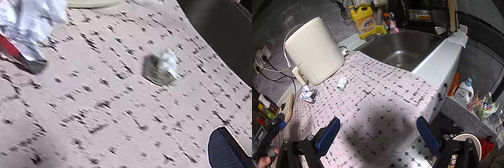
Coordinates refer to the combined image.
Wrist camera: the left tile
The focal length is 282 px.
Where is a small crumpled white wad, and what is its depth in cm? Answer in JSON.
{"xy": [161, 67], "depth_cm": 30.7}
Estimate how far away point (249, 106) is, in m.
0.35
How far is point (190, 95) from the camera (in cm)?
32.6
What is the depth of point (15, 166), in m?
0.19
